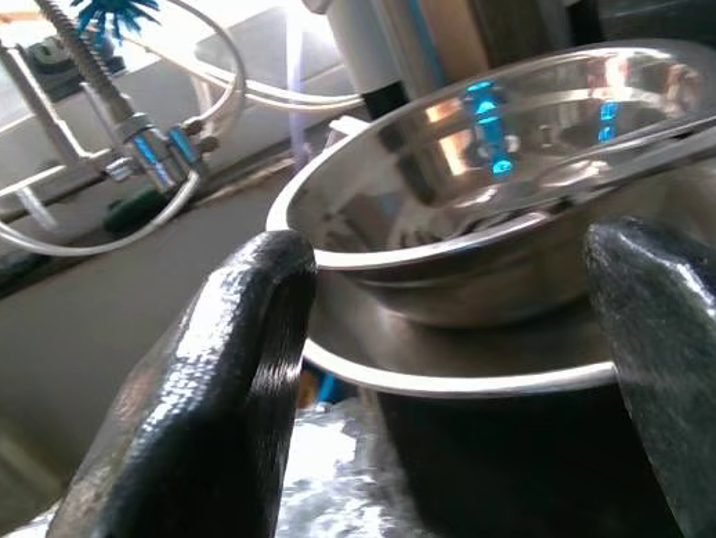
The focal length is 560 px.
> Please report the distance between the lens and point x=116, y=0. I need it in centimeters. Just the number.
36
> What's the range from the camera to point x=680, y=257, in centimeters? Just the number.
7
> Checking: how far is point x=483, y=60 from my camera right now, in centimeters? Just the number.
33
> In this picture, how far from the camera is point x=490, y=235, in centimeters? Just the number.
13
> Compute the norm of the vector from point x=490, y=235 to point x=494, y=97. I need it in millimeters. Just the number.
111
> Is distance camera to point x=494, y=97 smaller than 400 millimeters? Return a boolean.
true
